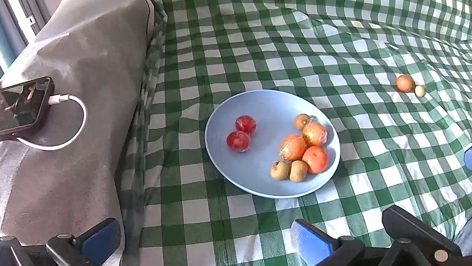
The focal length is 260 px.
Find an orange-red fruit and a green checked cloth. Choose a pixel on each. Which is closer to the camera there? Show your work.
Orange-red fruit: pixel (292, 149), depth: about 34.2 cm
Green checked cloth: pixel (317, 12), depth: about 59.5 cm
Compare the depths: 34.2 < 59.5
Answer: orange-red fruit
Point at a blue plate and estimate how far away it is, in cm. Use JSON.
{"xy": [274, 110], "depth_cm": 41.1}
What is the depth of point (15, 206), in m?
0.185
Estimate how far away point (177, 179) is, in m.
0.356
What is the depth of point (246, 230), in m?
0.308
